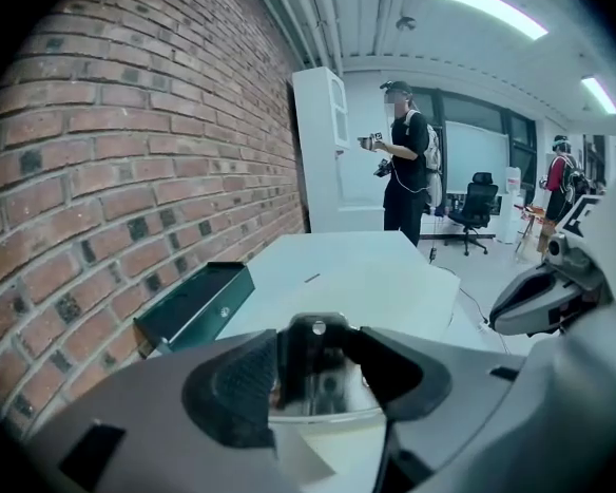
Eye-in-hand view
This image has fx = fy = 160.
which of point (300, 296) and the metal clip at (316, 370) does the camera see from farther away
Point (300, 296).
